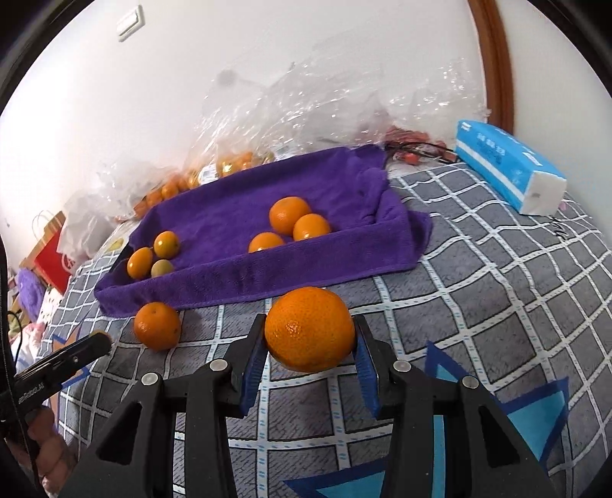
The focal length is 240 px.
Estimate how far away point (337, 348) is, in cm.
9.5
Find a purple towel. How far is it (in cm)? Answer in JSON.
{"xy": [215, 220], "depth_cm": 29.4}
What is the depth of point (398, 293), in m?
0.153
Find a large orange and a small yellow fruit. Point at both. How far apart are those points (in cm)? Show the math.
Large orange: pixel (309, 331), depth ~ 9.4 cm
Small yellow fruit: pixel (162, 267), depth ~ 20.7 cm
Difference in the image plane ~ 15.3 cm
Depth difference = 20.7 - 9.4 = 11.3 cm
Distance = sqrt(difference in the image plane**2 + depth difference**2) = sqrt(15.3**2 + 11.3**2) = 19.0 cm
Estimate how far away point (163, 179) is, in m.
0.415
